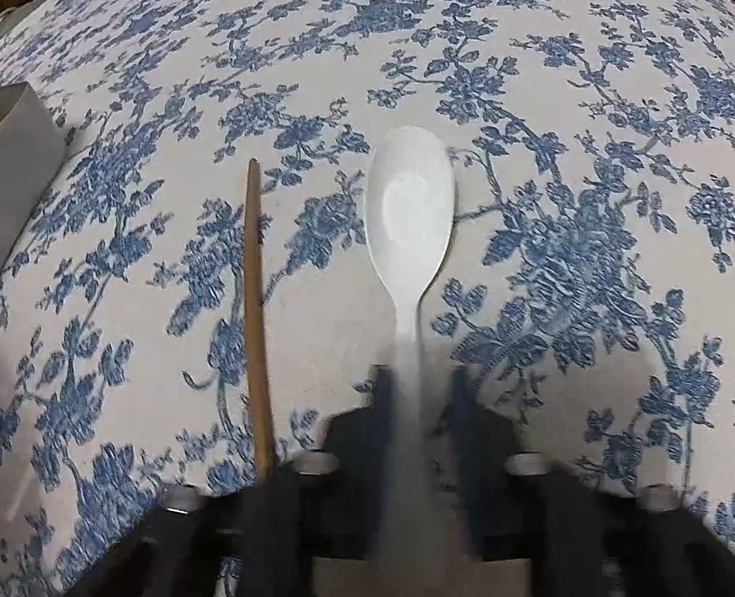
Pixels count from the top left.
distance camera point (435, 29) 22.6 cm
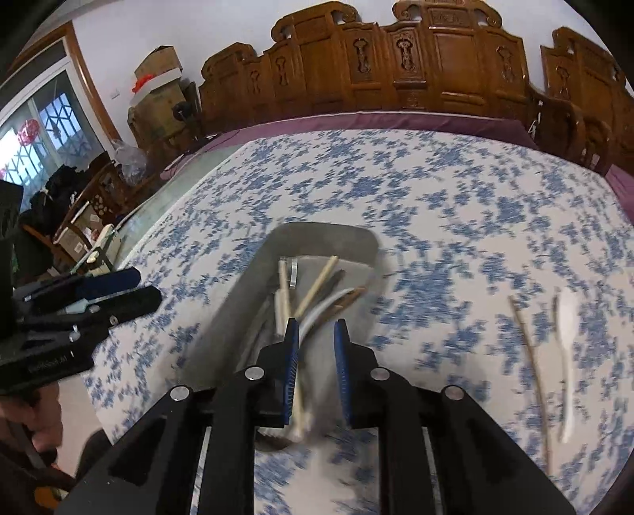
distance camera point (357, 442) 15.6 cm
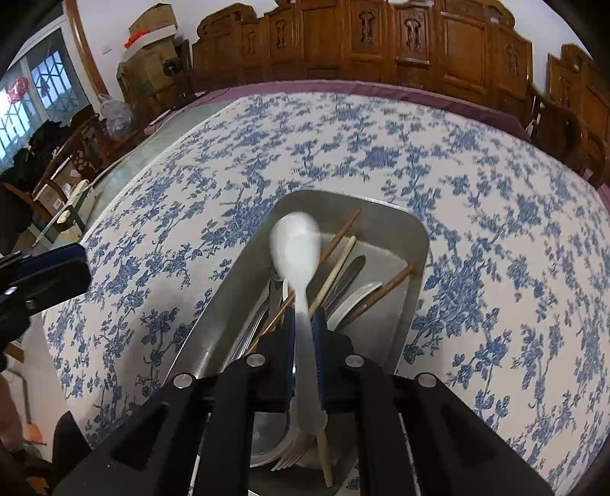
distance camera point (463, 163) 26.7 cm
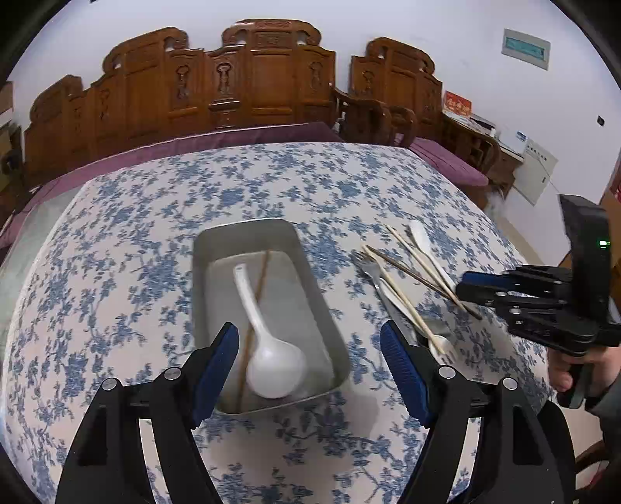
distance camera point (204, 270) 28.1 cm
